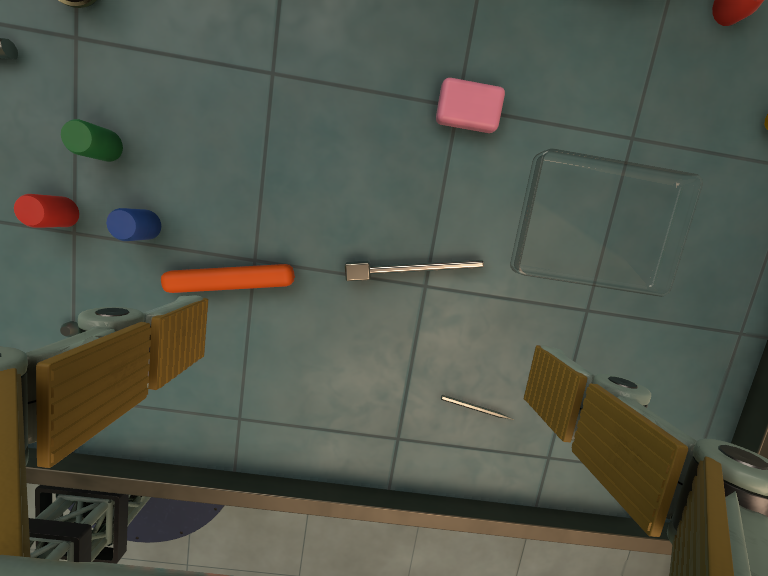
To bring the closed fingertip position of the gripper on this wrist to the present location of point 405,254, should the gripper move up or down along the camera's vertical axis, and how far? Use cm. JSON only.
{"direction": "up", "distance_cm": 6.9}

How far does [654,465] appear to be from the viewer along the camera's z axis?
116 millimetres

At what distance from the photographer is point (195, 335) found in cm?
18.1

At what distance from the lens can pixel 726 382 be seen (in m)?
0.415

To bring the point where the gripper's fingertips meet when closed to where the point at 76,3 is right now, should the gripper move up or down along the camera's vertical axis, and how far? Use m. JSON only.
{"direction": "up", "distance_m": 0.287}

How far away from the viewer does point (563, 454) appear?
0.426 metres

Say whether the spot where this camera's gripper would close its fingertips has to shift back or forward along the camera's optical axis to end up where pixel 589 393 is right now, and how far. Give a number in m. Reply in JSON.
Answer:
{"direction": "back", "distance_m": 0.048}

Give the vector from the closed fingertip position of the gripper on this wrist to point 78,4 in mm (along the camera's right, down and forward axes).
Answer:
(-266, -287, 126)

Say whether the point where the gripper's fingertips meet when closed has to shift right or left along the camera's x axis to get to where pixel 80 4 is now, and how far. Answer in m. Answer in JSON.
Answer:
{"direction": "left", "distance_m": 0.264}

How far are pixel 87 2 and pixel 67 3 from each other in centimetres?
1.8

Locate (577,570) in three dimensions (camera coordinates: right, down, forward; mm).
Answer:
(724, 1058, 1355)

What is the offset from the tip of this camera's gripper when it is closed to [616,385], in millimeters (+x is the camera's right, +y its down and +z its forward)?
(103, 7, -47)

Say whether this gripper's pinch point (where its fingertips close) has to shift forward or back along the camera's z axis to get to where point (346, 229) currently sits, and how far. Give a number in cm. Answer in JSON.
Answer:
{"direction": "forward", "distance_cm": 17.4}

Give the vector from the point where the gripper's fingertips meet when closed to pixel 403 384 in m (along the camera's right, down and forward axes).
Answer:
(0.028, 0.074, 0.206)

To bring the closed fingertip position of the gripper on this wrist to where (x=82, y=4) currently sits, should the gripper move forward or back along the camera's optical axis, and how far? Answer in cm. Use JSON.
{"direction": "forward", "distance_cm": 12.6}

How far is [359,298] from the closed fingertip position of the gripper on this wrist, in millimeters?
190

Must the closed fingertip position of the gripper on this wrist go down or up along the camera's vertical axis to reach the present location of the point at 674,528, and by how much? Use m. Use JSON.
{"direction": "down", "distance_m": 0.042}

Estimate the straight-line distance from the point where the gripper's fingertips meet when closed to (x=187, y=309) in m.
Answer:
0.093
